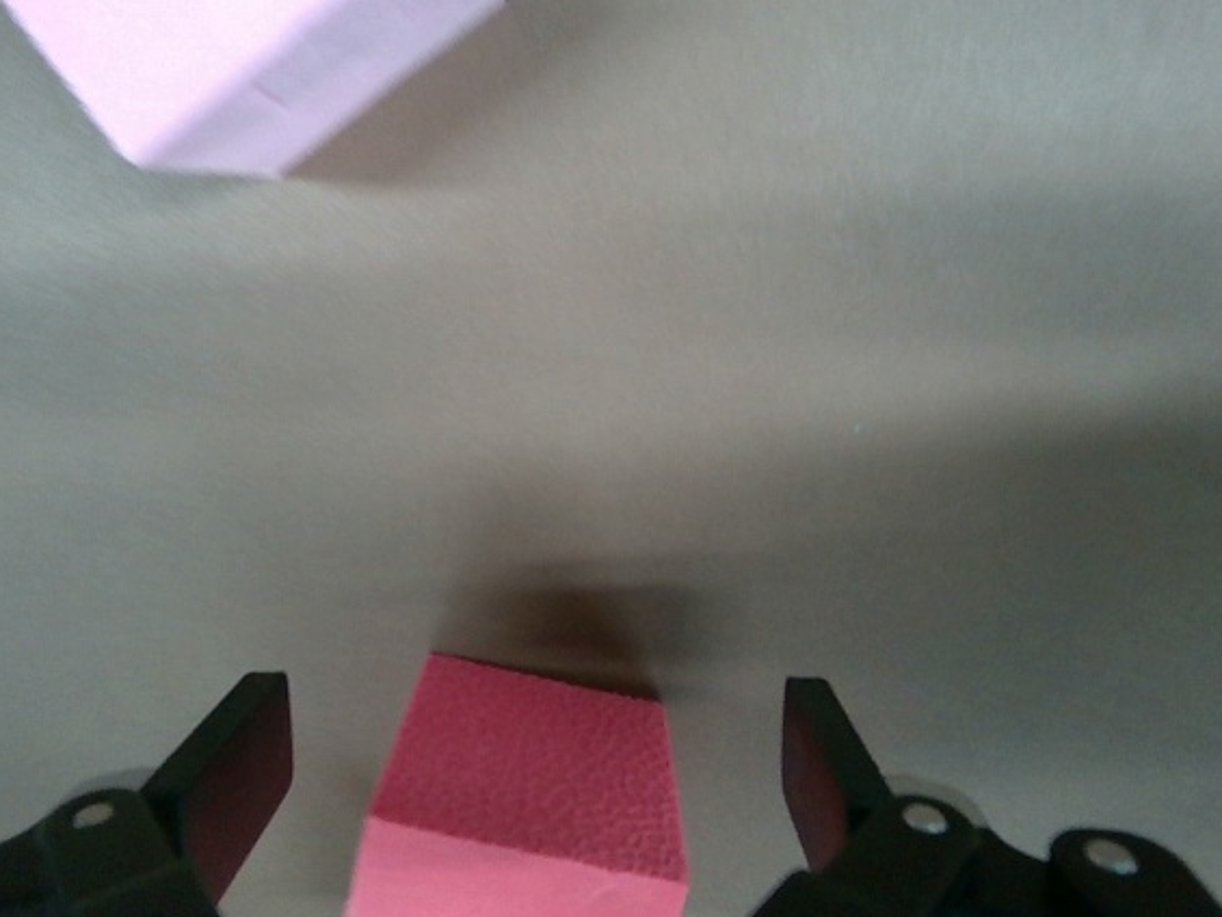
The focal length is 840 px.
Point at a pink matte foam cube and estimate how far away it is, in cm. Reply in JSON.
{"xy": [526, 796], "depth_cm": 16.5}
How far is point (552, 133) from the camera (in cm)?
17.8
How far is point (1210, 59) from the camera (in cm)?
17.4
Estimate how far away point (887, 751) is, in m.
0.211
